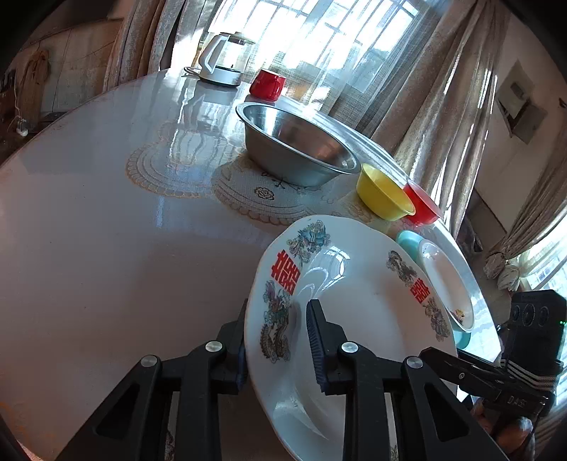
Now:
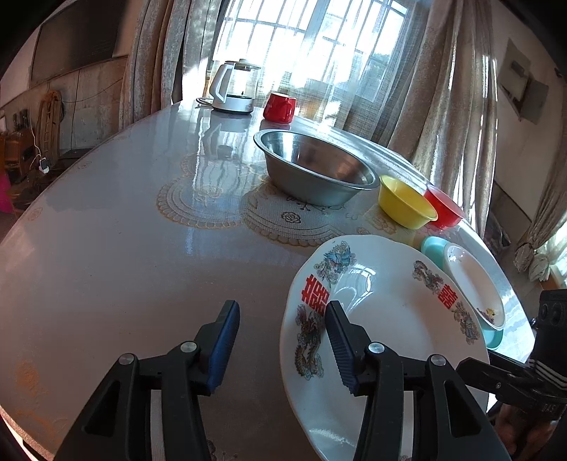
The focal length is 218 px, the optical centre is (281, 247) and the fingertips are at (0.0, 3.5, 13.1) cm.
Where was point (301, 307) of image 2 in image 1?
[270, 283]
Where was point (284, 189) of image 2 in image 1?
[260, 164]
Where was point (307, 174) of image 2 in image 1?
[287, 150]
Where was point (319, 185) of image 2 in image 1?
[298, 163]
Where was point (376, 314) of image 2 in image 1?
[347, 299]
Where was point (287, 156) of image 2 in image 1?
[268, 131]
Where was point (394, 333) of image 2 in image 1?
[364, 322]
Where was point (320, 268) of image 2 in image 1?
[292, 245]
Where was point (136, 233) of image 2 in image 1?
[102, 198]
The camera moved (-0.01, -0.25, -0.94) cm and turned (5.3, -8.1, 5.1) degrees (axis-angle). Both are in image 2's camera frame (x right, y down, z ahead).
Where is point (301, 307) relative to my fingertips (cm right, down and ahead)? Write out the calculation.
In image 1: (270, 283)
Lens distortion: small
Without the rotation = (270, 283) rotated by (-5.3, 8.1, -5.1) degrees = (305, 304)
Parallax in x = 305 - 301 = 4 px, too small to triangulate
Depth ≈ 11.1 cm
Right of the camera = (x - centre x) * depth / focal length = (301 - 281) * 11.1 / 218 = 1.0 cm
Down from the camera = (y - centre y) * depth / focal length = (307 - 247) * 11.1 / 218 = 3.1 cm
From the fingertips = (right, down, depth) - fingertips = (1.0, 3.1, 11.1) - (0.0, 3.5, 13.1) = (1.0, -0.4, -2.0) cm
Between the fingers? yes
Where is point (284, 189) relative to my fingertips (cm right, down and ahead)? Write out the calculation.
In image 1: (260, 164)
Lens distortion: small
Without the rotation = (260, 164) rotated by (-5.3, 8.1, -5.1) degrees = (285, 188)
Parallax in x = 285 - 284 = 1 px, too small to triangulate
Depth ≈ 25.7 cm
Right of the camera = (x - centre x) * depth / focal length = (284 - 281) * 25.7 / 218 = 0.4 cm
Down from the camera = (y - centre y) * depth / focal length = (189 - 247) * 25.7 / 218 = -6.8 cm
From the fingertips = (right, down, depth) - fingertips = (0.4, -6.8, 25.7) - (0.0, 3.5, 13.1) = (0.4, -10.3, 12.6) cm
Between the fingers? no
